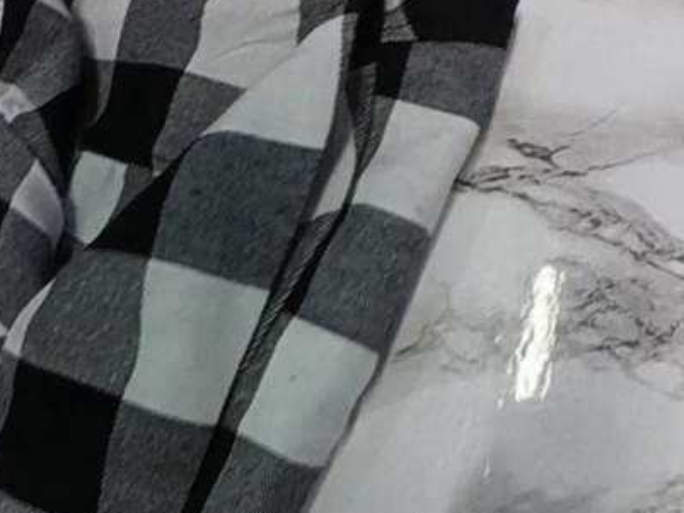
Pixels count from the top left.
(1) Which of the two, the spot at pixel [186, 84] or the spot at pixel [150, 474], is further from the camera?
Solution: spot at pixel [186, 84]
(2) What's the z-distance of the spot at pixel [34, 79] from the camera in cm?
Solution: 20.5
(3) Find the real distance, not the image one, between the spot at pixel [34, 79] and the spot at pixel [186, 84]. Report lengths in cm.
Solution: 6.7
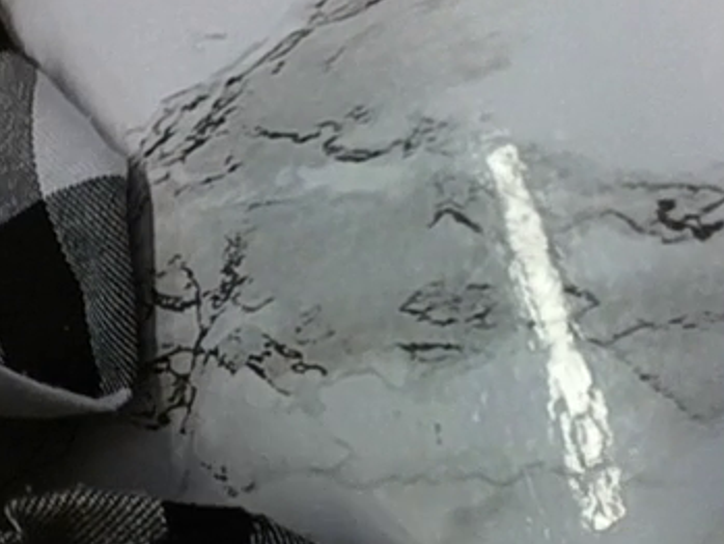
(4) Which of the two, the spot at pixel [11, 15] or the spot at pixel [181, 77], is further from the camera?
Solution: spot at pixel [11, 15]
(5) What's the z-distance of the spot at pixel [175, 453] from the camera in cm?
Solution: 12.1
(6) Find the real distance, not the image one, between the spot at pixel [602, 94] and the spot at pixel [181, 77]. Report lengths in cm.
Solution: 8.0
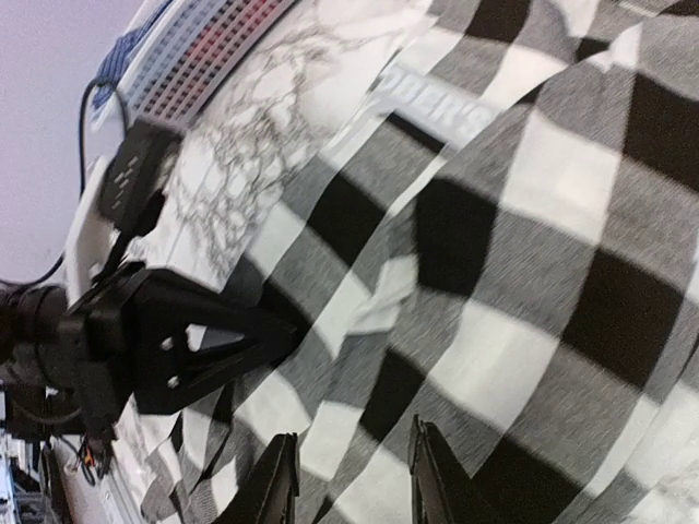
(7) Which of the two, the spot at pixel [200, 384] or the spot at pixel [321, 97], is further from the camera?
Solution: spot at pixel [321, 97]
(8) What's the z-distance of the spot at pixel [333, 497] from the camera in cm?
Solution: 15.2
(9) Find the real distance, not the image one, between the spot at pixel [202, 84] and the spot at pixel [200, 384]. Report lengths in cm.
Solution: 31.1
